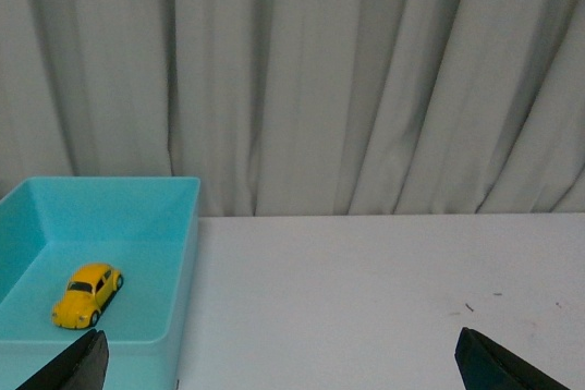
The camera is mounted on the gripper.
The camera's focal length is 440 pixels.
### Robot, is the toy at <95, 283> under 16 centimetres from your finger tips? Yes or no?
No

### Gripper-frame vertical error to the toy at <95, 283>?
19.7 centimetres down

